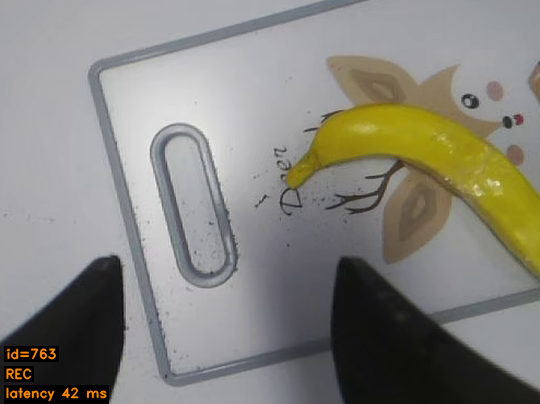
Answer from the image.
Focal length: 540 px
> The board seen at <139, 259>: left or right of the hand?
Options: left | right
left
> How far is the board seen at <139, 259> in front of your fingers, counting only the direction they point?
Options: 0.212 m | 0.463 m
0.212 m
